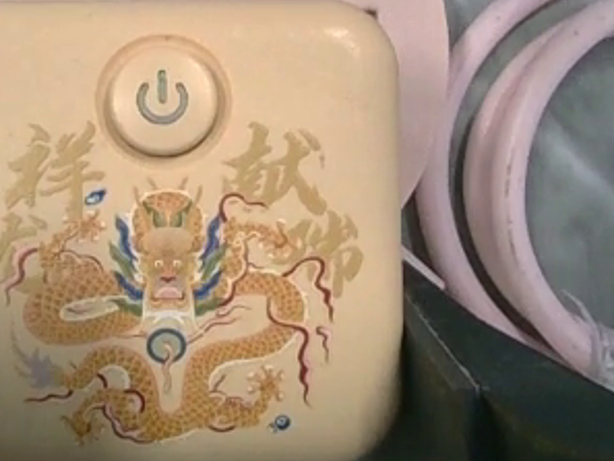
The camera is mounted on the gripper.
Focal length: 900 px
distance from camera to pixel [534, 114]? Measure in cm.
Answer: approximately 19.0 cm
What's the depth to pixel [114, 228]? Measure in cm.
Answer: approximately 10.2 cm
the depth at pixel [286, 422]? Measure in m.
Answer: approximately 0.106 m
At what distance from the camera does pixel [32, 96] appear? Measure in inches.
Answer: approximately 3.9 in
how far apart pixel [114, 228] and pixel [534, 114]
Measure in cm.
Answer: approximately 11.4 cm
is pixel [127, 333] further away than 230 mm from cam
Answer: no
